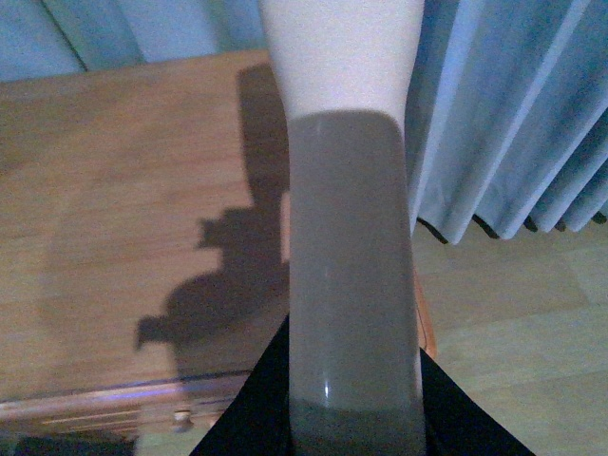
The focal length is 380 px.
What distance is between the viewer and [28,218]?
0.35 metres

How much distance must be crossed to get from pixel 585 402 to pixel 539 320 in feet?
0.54

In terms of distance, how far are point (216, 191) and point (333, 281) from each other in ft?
1.00

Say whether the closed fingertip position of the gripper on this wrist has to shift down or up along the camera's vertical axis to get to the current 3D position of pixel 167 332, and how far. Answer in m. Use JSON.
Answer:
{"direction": "down", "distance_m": 0.052}

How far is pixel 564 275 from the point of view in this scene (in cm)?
84.6

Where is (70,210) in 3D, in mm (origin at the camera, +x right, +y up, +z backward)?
(-222, 21, -357)

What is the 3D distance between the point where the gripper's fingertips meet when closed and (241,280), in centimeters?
20.6

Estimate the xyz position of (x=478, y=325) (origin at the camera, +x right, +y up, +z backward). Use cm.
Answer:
(36.6, -19.6, -79.1)

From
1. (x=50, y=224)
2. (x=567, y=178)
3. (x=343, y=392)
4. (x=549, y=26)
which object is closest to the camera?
(x=343, y=392)

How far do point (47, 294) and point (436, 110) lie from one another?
0.51 metres

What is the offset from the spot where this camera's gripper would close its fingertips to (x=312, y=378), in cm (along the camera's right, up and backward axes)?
(-0.6, -0.3, 3.4)

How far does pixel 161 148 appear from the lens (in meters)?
0.40

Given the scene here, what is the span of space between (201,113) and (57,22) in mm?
233

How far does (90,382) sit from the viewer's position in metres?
0.27

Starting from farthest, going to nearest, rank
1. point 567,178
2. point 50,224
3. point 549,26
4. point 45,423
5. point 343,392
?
point 567,178, point 549,26, point 50,224, point 45,423, point 343,392

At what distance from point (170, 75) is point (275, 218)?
27.3 centimetres

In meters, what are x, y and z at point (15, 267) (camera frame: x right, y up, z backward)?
(-0.250, -0.030, -0.324)

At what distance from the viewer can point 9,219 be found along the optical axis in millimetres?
355

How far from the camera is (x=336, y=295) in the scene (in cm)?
6.8

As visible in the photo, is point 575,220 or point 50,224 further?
point 575,220

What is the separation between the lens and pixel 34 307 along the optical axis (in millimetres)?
302

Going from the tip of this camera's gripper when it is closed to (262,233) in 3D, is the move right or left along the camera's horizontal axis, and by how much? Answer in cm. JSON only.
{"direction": "left", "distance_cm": 4.3}

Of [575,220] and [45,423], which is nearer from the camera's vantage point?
[45,423]

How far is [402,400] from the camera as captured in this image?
6.5cm

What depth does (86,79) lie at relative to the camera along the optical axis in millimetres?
481

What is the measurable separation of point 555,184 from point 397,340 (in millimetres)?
838

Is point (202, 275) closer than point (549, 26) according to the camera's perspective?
Yes
